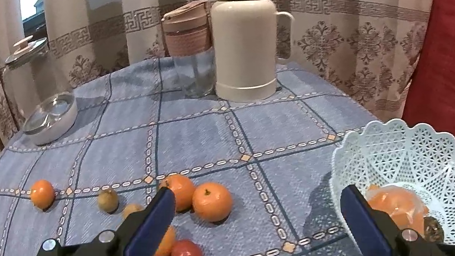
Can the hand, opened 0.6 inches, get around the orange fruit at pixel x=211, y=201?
No
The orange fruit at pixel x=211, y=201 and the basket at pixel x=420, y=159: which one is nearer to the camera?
The orange fruit
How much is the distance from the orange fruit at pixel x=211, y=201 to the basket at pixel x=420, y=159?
10.3 inches
